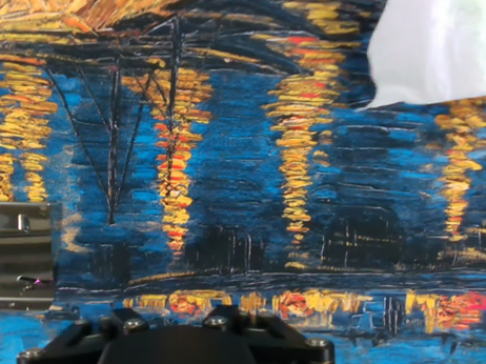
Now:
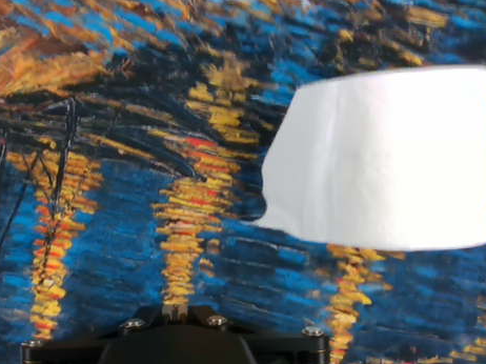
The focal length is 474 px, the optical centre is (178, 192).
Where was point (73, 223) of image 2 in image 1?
[190, 134]
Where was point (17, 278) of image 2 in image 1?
[145, 193]
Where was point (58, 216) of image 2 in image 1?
[176, 129]
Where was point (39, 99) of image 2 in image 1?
[144, 22]
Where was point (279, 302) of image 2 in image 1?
[394, 180]
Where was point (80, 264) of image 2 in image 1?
[202, 172]
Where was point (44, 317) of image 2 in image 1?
[175, 225]
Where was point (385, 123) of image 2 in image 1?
out of view
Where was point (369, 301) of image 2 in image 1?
[479, 166]
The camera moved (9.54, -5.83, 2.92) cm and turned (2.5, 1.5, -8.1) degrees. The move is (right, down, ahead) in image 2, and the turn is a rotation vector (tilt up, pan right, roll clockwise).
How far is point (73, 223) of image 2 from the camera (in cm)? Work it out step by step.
In image 1: (190, 134)
Lens distortion: small
Corrected for the turn = (190, 134) rotated by (-2.5, -1.5, 8.1) degrees = (184, 156)
Parallax in x = 184 - 73 = 111 px
Pixels from centre = 184 - 178 = 6 px
Depth = (focal length × move right - pixels from centre × move ahead) / parallax = (474 × 9.54 - 6 × 2.92) / 111 = (4521.96 - 17.52) / 111 = 4504.44 / 111 = 40.6 cm
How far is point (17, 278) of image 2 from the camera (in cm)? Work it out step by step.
In image 1: (145, 193)
Lens distortion: small
Corrected for the turn = (145, 193) rotated by (-2.5, -1.5, 8.1) degrees = (131, 208)
Parallax in x = 131 - 17 = 114 px
Pixels from centre = 131 - 178 = -47 px
Depth = (focal length × move right - pixels from centre × move ahead) / parallax = (474 × 9.54 - (-47) × 2.92) / 114 = (4521.96 - (-137.24)) / 114 = 4659.2 / 114 = 40.9 cm
